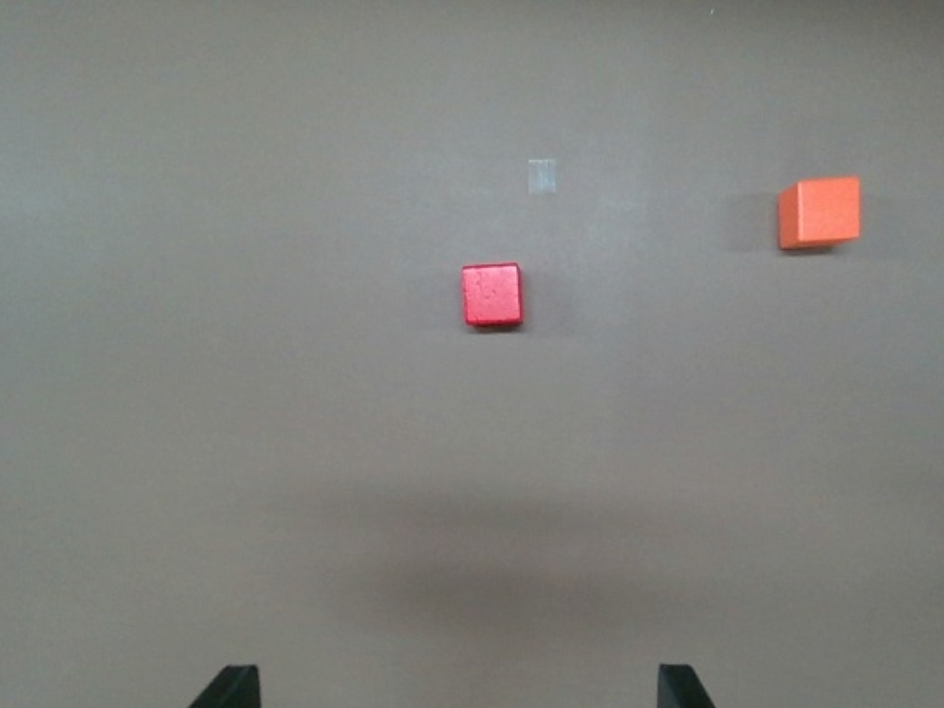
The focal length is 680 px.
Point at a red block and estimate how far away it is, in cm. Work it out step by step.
Pixel: (491, 286)
Endpoints: (490, 265), (494, 324)
Span in pixels = sqrt((494 - 490)^2 + (324 - 265)^2) = 59 px
Physical span ≈ 4.9 cm
Distance = focal length * physical span / span in pixels = 680 * 4.9 / 59 = 56.5 cm
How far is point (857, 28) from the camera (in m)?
0.568
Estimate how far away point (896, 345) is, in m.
0.601
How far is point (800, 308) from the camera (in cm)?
60.2
